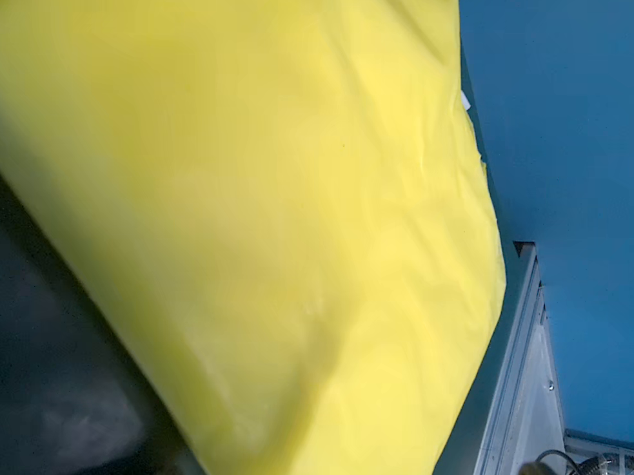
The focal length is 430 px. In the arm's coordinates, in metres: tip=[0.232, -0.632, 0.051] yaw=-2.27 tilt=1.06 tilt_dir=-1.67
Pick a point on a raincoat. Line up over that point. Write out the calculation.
Raincoat: at (224, 153)
Where the gripper would land: (261, 419)
Error right in the image ≈ -0.016 m
Error up in the image ≈ 0.062 m
Image right, in the arm's axes = (cos(yaw), sin(yaw)) = (cos(-2.27), sin(-2.27)) = (-0.644, -0.765)
Image up, in the arm's axes = (-sin(yaw), cos(yaw)) = (0.765, -0.644)
Move = error right × image right + error up × image up = -0.016 × (-0.644, -0.765) + 0.062 × (0.765, -0.644) = (0.058, -0.028) m
Goal = tip + move = (0.232, -0.632) + (0.058, -0.028) = (0.290, -0.660) m
Length of the move = √(0.058² + (-0.028)²) = 0.064 m
Already lined up (within 0.02 m)? 0.064 ≥ 0.02, so no
